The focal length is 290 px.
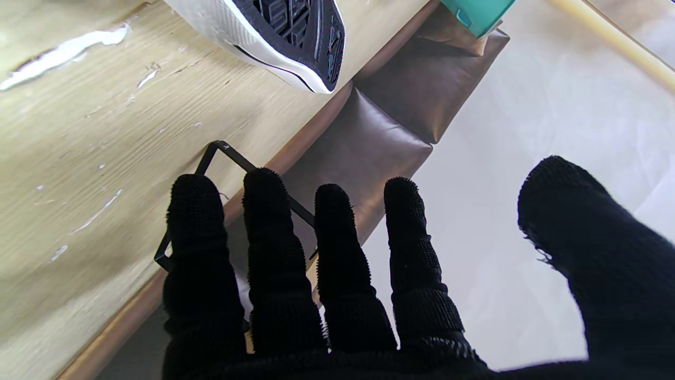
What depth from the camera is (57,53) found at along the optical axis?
0.405 ft

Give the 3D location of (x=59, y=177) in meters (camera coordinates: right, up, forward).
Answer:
(-0.169, 0.006, 0.169)

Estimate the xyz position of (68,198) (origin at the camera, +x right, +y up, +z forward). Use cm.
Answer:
(-18.0, -0.7, 18.6)

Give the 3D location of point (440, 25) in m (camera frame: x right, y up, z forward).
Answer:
(0.210, 0.355, 0.629)

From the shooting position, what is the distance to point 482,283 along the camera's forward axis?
0.507m

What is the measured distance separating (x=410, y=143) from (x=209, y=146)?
380mm

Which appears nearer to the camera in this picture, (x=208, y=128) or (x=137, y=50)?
(x=137, y=50)

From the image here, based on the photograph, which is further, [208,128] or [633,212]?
[633,212]

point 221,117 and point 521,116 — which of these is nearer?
point 221,117

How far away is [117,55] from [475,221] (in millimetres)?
548

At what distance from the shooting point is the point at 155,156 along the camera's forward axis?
235 mm

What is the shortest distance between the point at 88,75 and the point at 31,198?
0.272 feet

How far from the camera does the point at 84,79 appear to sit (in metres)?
0.142

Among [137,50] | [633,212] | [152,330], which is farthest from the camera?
[633,212]

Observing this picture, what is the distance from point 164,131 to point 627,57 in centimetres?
96.4

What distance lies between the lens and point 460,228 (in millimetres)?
532

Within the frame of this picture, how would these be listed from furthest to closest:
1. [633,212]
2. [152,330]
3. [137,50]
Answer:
[633,212], [152,330], [137,50]

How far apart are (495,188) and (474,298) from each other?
210 mm

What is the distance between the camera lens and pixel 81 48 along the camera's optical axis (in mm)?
130

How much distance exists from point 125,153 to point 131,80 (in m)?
0.061

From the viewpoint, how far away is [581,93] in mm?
633

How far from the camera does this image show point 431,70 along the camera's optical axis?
0.603m

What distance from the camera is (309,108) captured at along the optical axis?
48.8 cm
